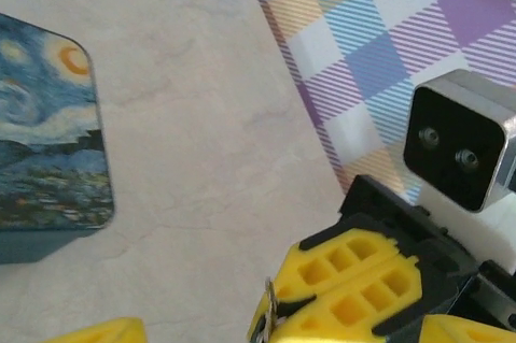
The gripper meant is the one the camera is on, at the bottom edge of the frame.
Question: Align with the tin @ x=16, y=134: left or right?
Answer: left

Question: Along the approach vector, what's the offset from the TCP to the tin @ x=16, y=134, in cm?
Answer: 13.7

